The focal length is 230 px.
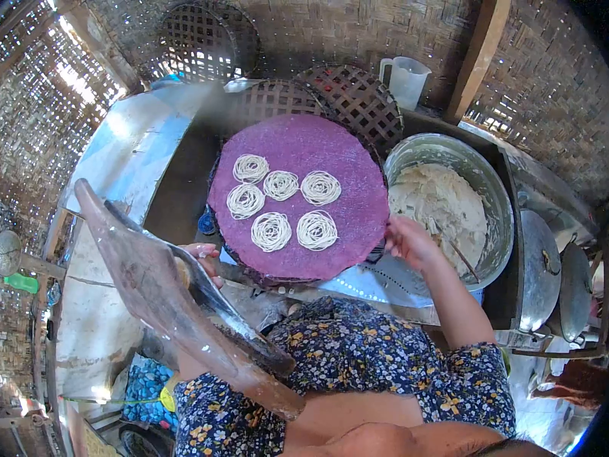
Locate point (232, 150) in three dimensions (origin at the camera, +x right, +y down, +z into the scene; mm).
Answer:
(-167, -184, 508)

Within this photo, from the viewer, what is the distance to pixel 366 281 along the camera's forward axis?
603 millimetres

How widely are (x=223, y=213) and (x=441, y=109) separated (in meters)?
0.810

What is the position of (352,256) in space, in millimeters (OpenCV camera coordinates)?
(85, 50, 406)

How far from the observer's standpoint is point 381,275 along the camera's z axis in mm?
605

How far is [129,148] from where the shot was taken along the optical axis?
1.755ft

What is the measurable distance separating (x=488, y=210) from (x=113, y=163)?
3.826 feet

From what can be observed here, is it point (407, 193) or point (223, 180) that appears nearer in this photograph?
point (223, 180)

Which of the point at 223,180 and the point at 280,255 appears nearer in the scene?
the point at 280,255

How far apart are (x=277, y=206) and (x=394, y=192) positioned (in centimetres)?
37.4

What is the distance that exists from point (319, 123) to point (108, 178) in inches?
25.10

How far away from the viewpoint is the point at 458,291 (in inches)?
12.46

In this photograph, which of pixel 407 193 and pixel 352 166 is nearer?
pixel 352 166

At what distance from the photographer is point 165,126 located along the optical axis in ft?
1.779

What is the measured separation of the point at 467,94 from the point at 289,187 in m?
0.605

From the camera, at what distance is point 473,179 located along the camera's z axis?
58.0 centimetres

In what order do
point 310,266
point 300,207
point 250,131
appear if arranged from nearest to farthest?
point 310,266 < point 300,207 < point 250,131

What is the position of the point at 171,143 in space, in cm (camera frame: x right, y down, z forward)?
(-34.2, -22.5, 50.9)

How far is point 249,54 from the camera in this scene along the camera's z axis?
2.159 feet

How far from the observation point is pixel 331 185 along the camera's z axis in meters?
0.464

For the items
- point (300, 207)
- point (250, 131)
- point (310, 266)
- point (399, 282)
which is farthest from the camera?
point (399, 282)

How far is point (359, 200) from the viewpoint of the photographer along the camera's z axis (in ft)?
1.481

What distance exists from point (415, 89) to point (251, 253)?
25.79 inches
